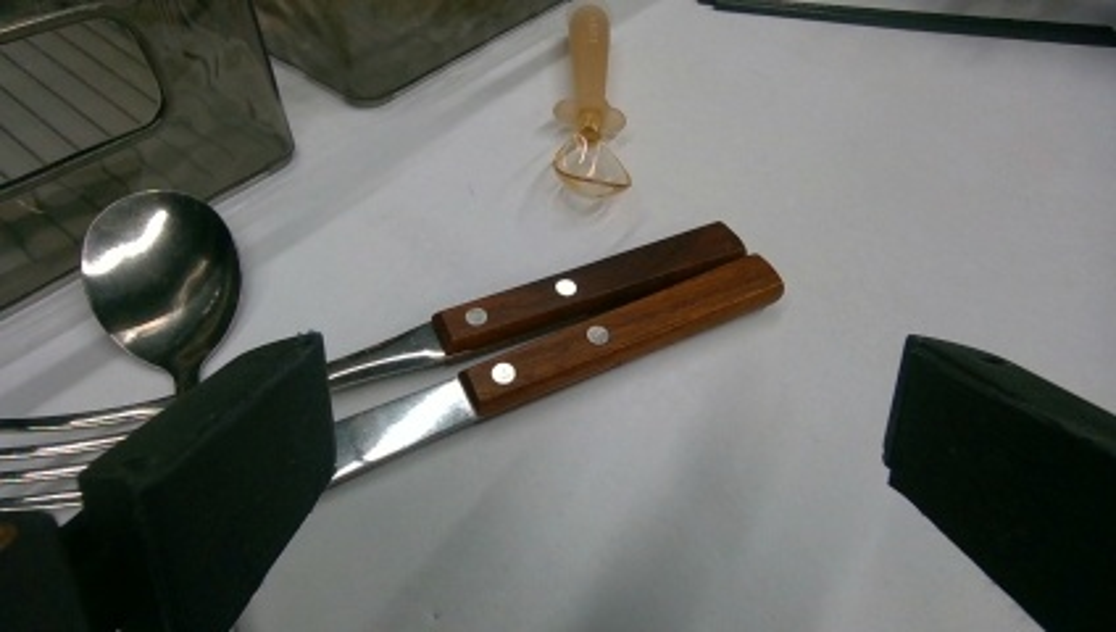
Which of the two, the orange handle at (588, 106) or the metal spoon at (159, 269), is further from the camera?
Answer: It's the orange handle.
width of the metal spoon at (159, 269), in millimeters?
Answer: 44 millimeters
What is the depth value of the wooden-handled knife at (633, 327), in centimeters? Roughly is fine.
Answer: Looks like 16 centimeters.
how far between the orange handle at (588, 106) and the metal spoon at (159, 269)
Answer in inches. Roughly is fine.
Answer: Close to 6 inches.
